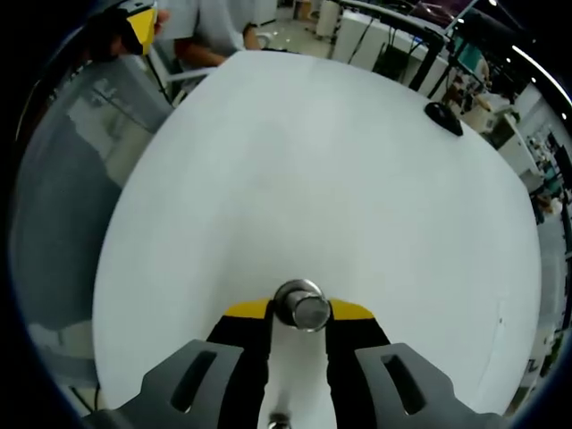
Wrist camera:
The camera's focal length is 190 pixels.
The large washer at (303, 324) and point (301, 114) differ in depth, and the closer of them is the large washer at (303, 324).
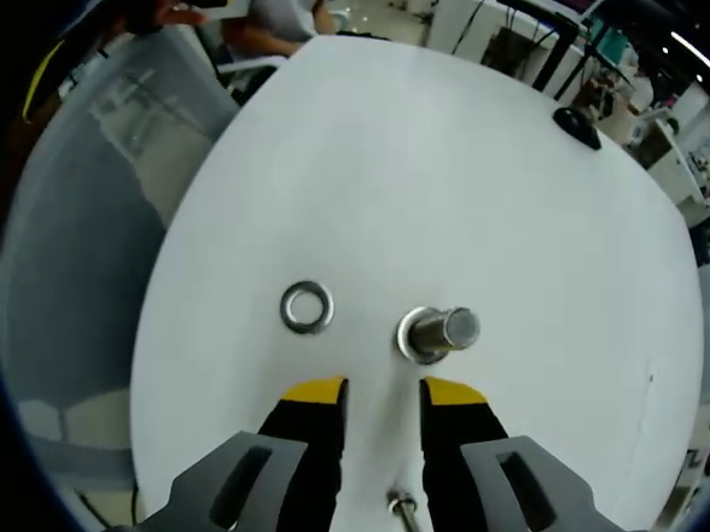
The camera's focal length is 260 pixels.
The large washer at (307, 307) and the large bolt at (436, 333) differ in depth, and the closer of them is the large bolt.
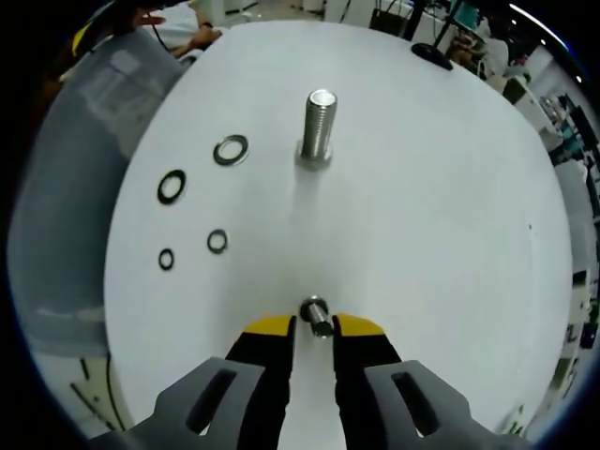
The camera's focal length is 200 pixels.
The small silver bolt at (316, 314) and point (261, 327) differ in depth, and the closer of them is point (261, 327).
